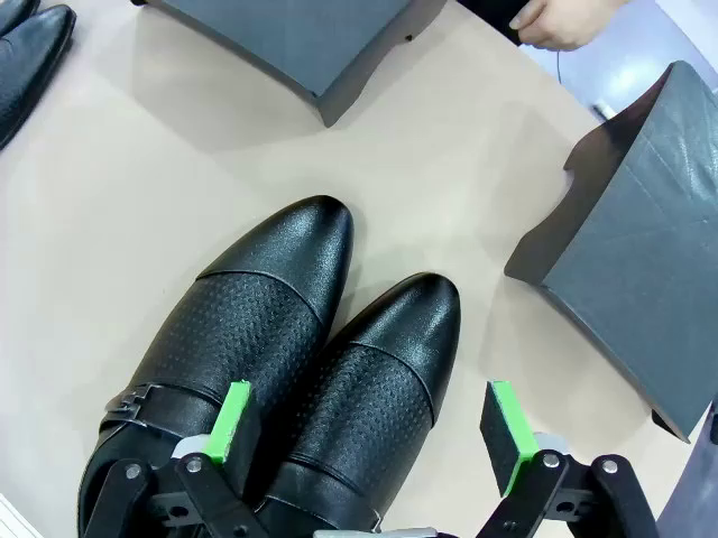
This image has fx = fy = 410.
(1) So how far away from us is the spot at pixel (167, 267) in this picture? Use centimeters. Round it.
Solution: 25 centimeters.
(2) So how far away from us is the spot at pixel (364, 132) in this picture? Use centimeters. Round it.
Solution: 28 centimeters.
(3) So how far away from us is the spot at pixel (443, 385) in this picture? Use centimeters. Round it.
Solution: 23 centimeters.
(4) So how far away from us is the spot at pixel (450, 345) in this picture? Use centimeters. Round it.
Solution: 24 centimeters.
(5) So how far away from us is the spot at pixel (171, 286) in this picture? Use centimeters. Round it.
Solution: 25 centimeters.
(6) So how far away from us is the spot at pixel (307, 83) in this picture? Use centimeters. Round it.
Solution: 22 centimeters.
